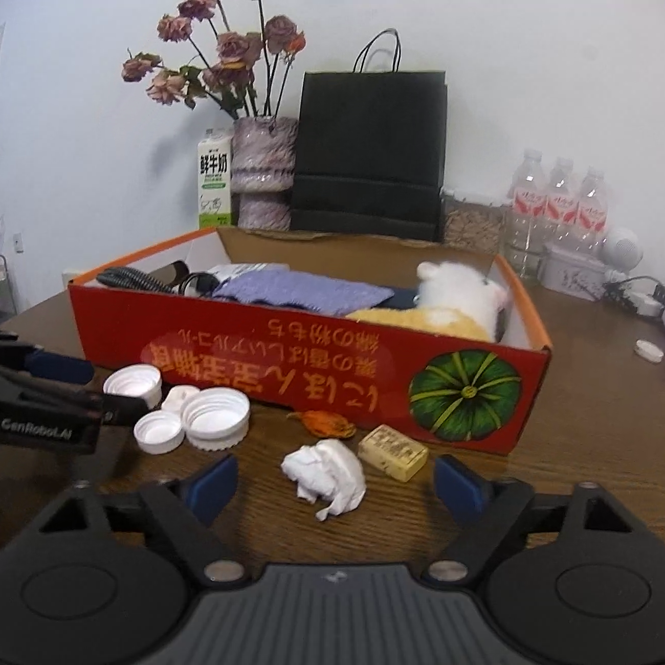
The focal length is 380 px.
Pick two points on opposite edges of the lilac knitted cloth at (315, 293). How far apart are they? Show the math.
Real size: about 11.7 cm
Opposite edges: (226, 281), (380, 302)
Size in pixels = sqrt((380 - 226)^2 + (302 - 281)^2) = 155 px
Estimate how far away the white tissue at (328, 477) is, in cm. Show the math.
Real size: about 3.5 cm
Opposite edges: (309, 446), (348, 511)
Size in pixels = sqrt((348 - 309)^2 + (511 - 446)^2) = 76 px
Distance = focal length * real size / size in pixels = 380 * 3.5 / 76 = 17.5 cm
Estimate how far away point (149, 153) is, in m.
0.772
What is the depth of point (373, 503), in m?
0.176
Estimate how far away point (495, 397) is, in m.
0.185
